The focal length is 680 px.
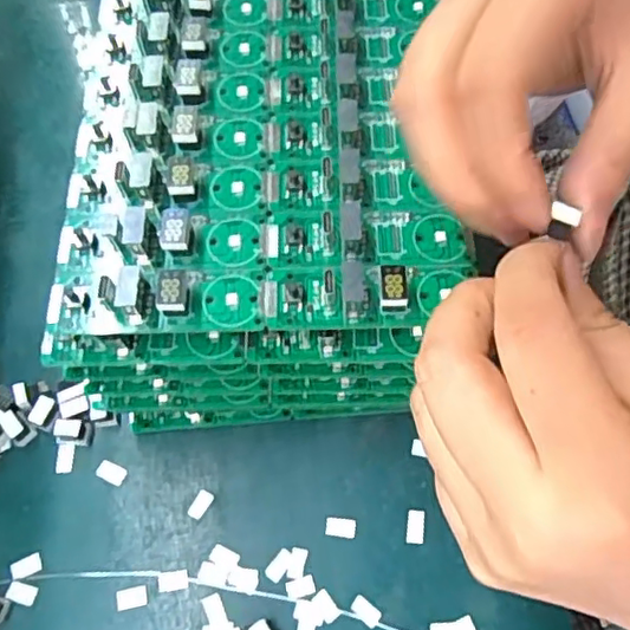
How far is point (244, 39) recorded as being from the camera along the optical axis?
0.267 meters

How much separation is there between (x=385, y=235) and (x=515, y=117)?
0.250 feet

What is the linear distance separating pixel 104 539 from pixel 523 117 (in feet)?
0.739

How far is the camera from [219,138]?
0.247 m

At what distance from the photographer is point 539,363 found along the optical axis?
0.143 m

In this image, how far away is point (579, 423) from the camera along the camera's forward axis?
0.137 meters

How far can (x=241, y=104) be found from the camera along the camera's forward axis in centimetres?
25.5

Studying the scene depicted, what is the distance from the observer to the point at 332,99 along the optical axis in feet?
0.831

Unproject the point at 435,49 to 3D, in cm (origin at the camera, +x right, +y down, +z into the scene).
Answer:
(3.2, -6.9, 17.4)

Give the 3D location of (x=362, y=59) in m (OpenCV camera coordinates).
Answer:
(0.019, -0.098, 0.261)

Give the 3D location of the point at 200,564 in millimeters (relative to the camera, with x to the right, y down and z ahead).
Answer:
(-44, 98, 271)

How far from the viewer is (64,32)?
38.7 cm

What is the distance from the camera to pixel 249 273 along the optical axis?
22.4 centimetres

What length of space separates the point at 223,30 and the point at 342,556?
0.212 meters

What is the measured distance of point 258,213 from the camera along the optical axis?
234 mm

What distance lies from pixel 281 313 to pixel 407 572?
0.391 ft
